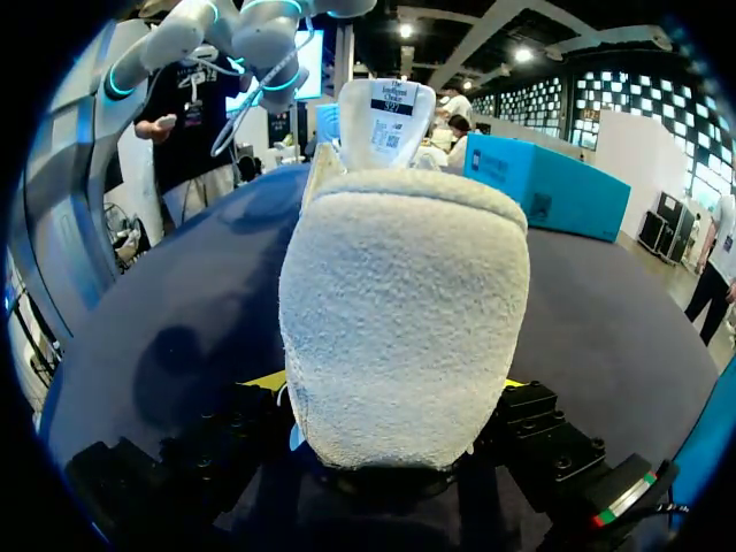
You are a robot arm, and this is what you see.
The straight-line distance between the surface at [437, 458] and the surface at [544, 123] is 7235 millimeters.
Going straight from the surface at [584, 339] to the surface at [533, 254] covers 149 millimeters.
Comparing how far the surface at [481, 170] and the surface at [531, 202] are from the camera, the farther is the surface at [481, 170].
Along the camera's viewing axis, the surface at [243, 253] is 257 millimeters out.
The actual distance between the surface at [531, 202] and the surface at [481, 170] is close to 212 millimeters.
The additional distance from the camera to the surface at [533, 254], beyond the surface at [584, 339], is 119 millimeters.
